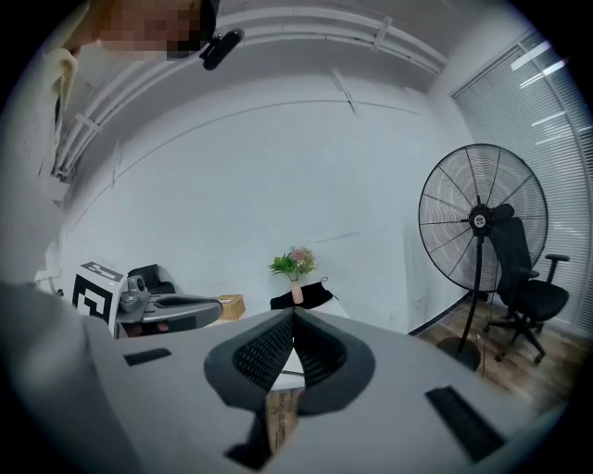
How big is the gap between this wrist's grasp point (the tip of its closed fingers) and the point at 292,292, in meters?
0.696

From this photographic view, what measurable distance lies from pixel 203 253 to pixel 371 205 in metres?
1.167

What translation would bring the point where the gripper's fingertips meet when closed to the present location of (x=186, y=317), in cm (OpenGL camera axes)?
(-12.2, -3.9, -2.2)

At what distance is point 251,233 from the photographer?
2.750 feet

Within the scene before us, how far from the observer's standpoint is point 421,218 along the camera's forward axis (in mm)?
711

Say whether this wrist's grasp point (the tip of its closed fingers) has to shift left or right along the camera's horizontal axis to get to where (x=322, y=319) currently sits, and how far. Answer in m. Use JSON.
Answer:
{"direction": "right", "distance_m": 0.026}

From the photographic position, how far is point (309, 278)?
86.5 centimetres

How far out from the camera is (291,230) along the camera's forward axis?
85.0cm

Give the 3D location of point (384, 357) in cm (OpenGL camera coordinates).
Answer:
(4.0, -5.2, -4.5)

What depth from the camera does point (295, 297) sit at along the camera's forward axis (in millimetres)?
748

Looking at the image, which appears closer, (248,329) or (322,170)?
(248,329)

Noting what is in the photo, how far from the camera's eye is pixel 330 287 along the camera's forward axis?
2.863ft

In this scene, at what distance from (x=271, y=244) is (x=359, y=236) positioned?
0.564 m

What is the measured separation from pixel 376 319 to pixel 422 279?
521 millimetres

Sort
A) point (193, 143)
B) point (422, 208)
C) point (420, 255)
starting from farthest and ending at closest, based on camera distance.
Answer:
1. point (420, 255)
2. point (193, 143)
3. point (422, 208)

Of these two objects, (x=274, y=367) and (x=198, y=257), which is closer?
(x=274, y=367)

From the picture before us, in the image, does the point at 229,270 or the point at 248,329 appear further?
the point at 229,270

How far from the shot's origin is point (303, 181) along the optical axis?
84.4 cm

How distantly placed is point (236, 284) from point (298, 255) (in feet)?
1.539

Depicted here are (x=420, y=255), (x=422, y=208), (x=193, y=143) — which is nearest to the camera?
(x=422, y=208)

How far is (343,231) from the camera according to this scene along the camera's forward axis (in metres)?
0.866

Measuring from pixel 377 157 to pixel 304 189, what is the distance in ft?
2.048

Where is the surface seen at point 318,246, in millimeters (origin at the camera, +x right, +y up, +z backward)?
(143, -43, -861)

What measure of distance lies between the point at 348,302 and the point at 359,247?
15.01 inches

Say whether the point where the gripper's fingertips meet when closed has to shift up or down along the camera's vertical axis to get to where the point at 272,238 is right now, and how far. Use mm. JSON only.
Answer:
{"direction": "up", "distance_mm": 62}

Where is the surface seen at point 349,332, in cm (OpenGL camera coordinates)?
(3.1, -5.4, -6.9)

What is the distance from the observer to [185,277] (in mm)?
824
